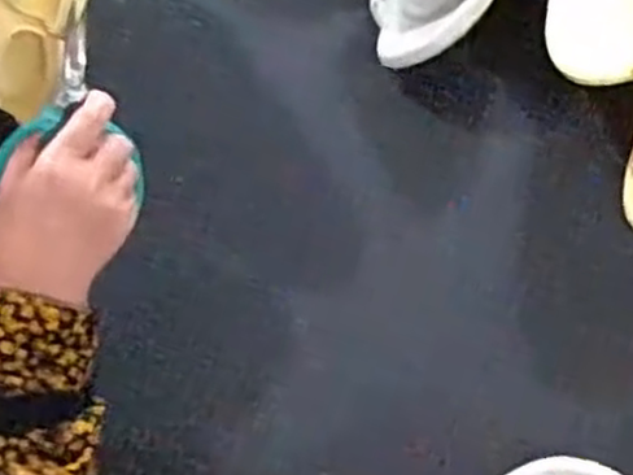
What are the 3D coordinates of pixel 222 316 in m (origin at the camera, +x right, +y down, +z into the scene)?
(-0.065, 0.054, 0.676)

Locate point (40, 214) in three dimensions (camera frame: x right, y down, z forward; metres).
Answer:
(-0.169, -0.016, 0.598)

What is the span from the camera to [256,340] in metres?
0.670

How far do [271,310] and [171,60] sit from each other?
0.787 ft

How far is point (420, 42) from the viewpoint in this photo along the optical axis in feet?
2.424

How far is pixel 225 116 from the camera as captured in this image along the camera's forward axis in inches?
29.62

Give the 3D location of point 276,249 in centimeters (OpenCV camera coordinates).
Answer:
(-2.8, 0.8, 70.1)

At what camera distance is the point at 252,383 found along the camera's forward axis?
657 mm

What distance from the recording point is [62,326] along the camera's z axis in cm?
58.7

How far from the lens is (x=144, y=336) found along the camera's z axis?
2.178ft

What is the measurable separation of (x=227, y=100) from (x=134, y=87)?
73mm

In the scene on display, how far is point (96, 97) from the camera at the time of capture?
2.054 ft

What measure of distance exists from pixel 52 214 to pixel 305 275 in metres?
0.185

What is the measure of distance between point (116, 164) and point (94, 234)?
47 millimetres

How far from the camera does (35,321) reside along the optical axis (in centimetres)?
58.0

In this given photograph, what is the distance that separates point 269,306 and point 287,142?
142 millimetres

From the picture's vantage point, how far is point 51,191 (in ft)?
1.952
